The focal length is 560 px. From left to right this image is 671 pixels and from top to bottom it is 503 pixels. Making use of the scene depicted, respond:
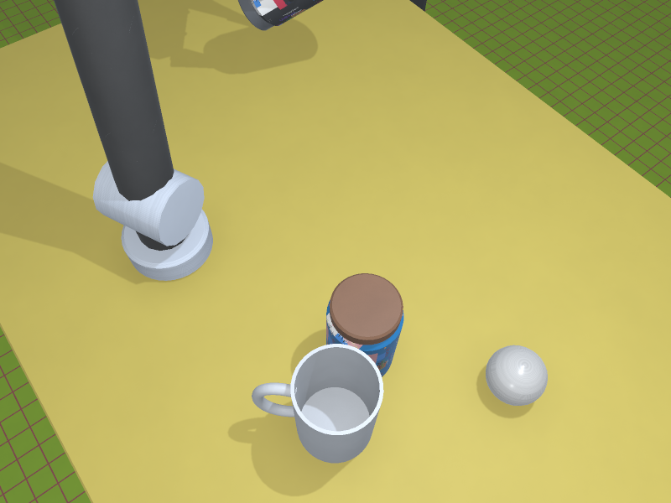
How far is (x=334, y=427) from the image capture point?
1.752 ft

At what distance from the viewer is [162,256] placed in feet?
1.94

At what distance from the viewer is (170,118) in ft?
2.42

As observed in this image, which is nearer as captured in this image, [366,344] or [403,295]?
[366,344]

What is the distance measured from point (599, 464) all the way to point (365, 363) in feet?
0.83

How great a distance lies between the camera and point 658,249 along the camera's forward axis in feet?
2.12

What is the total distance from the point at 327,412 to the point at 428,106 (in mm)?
435

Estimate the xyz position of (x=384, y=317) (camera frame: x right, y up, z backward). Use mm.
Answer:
(41, -55, -469)

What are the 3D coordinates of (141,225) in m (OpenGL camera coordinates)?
(-0.185, 0.024, -0.534)

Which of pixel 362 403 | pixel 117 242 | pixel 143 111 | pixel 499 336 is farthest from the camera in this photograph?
pixel 117 242

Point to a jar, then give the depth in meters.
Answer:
(366, 317), 0.469 meters

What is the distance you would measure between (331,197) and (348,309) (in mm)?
235

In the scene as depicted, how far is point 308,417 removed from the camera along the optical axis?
0.54 meters

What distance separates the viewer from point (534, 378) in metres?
0.51

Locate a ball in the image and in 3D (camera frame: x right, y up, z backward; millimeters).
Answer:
(516,375), at (165, -113, -511)

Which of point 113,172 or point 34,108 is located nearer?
point 113,172

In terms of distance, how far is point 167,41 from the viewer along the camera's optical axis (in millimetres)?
816

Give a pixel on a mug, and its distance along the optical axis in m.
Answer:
(330, 401), 0.547 m

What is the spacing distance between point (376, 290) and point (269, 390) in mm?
122

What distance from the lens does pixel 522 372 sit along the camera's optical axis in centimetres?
51.1
